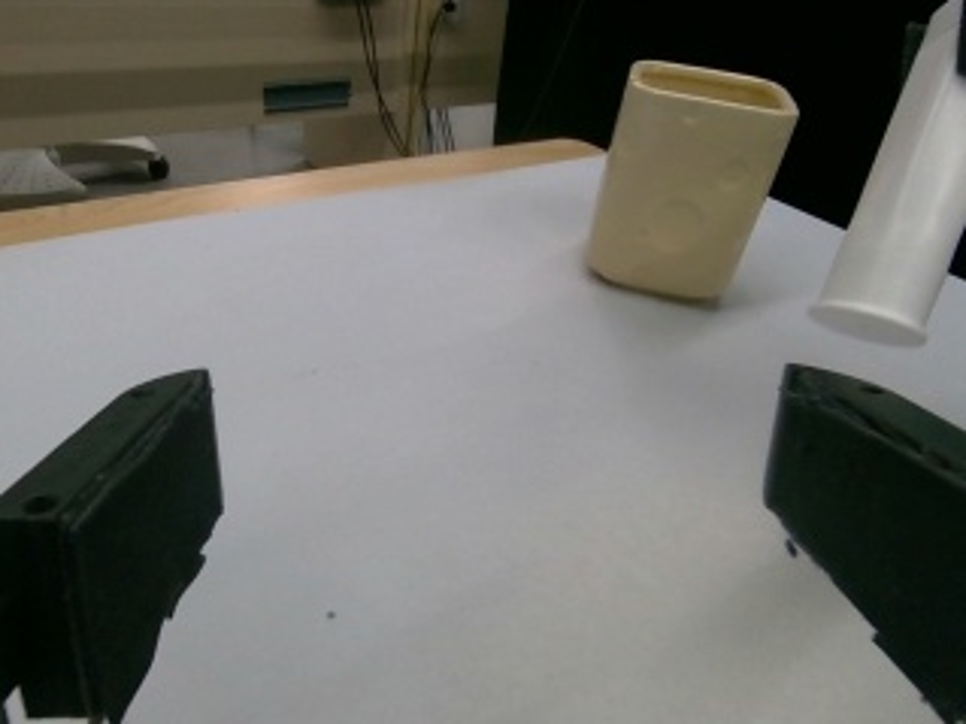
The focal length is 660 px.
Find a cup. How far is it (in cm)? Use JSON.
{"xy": [688, 180], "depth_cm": 33.1}
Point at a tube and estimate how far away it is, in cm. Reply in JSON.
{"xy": [916, 195], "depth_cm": 15.9}
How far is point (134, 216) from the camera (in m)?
0.440
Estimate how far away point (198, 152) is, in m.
2.153
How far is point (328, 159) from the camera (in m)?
2.017
